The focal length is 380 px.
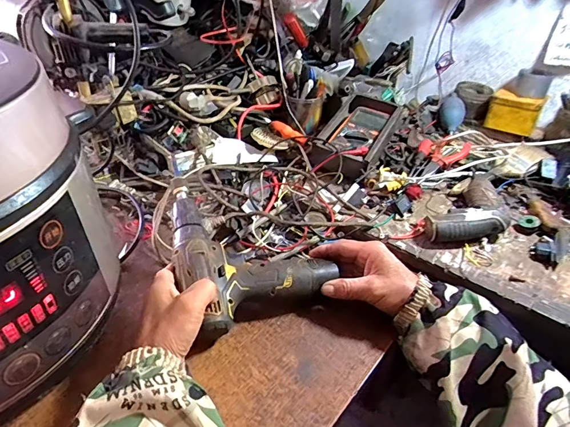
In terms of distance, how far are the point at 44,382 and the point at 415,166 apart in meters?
0.656

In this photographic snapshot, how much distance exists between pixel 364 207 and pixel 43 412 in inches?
19.37

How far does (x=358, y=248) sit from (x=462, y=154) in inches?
15.55

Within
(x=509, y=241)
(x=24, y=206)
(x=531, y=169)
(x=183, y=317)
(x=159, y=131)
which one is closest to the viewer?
(x=24, y=206)

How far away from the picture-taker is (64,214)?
0.951 feet

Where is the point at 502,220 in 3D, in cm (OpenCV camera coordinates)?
(32.1, 1.1, 56.6)

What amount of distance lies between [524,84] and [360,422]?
1.089m

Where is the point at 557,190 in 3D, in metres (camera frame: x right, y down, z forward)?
(0.481, -0.040, 0.676)

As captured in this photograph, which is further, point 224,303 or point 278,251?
point 278,251

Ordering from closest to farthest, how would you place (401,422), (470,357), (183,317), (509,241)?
1. (183,317)
2. (470,357)
3. (509,241)
4. (401,422)

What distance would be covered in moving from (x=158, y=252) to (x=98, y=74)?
34.9 cm

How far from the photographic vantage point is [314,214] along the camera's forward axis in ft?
2.029

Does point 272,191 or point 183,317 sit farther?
point 272,191

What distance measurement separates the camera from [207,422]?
30.2 centimetres

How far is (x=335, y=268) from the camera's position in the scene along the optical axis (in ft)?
1.605

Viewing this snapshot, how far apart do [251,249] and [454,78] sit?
897 mm

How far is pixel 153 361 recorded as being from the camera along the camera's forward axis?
32.9 centimetres

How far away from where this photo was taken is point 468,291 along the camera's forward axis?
45.3 cm

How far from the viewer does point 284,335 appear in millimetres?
457

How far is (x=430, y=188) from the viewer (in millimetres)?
706

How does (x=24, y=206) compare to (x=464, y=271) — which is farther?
(x=464, y=271)

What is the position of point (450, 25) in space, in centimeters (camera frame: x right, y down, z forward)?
(42.6, -48.4, 98.7)

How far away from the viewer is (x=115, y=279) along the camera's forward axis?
389mm
